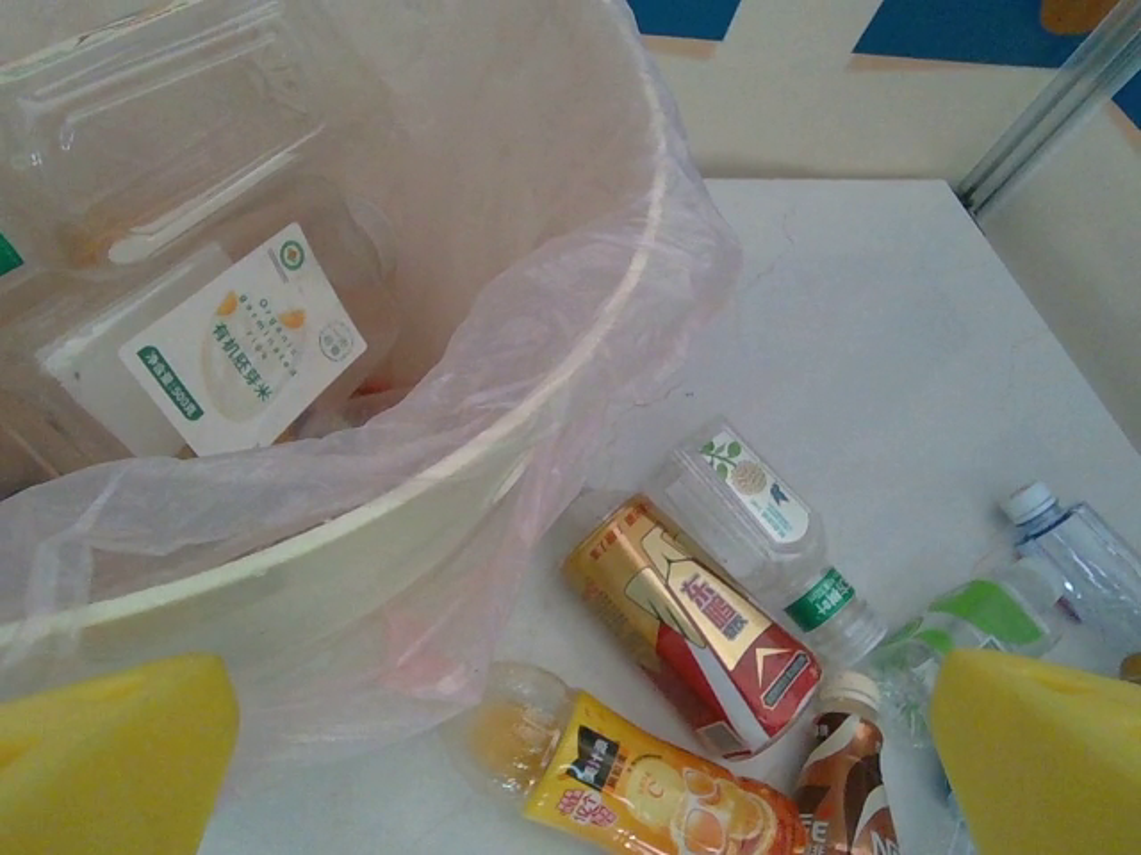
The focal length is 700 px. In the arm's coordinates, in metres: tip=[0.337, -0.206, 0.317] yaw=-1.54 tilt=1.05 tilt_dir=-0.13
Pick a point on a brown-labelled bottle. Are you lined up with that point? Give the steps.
Brown-labelled bottle: pixel (842, 797)
Spot straight below the gripper: (417, 828)
Offset right in the picture ≈ 0.205 m
Offset up in the picture ≈ 0.014 m
Picture right, in the arm's axes = (cos(yaw), sin(yaw)) = (cos(-1.54), sin(-1.54)) = (0.031, -1.000)
Picture up, in the arm's axes = (-sin(yaw), cos(yaw)) = (1.000, 0.031)
Move = offset right · picture right + offset up · picture up = 0.205 · (0.031, -1.000) + 0.014 · (1.000, 0.031) = (0.020, -0.205) m
Goal = tip + move = (0.337, -0.206) + (0.020, -0.205) = (0.357, -0.411) m
Distance to move = √(0.020² + (-0.205)²) = 0.206 m
Lined up (within 0.02 m)? 0.206 ≥ 0.02, so no
